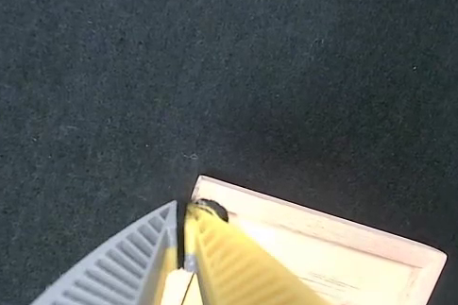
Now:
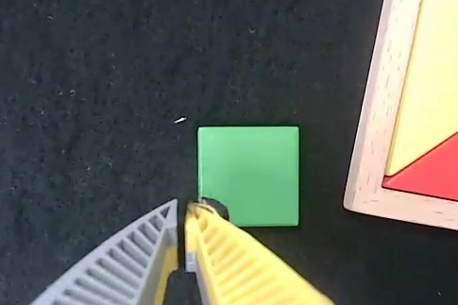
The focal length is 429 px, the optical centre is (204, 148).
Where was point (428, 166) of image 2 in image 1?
out of view
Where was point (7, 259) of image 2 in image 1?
out of view
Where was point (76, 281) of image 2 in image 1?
on the gripper
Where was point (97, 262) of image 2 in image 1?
on the gripper
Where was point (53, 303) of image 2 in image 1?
on the gripper
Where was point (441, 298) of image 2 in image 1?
out of view
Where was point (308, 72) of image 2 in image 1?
out of view
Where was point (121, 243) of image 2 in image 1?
on the gripper
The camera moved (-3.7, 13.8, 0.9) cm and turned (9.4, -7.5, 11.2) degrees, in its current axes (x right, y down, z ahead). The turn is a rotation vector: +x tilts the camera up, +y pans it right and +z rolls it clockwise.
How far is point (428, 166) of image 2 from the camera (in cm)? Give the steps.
Same point in image 1: out of view, so can't triangulate
Depth ≈ 15.5 cm
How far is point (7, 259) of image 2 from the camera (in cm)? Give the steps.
Same point in image 1: out of view, so can't triangulate
Depth ≈ 16.0 cm
